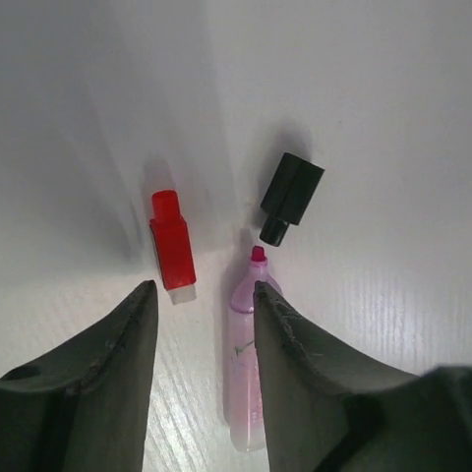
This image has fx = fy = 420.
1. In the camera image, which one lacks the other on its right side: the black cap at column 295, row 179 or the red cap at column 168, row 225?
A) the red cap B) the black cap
B)
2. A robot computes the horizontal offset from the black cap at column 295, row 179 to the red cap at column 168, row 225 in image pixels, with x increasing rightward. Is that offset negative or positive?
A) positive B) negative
B)
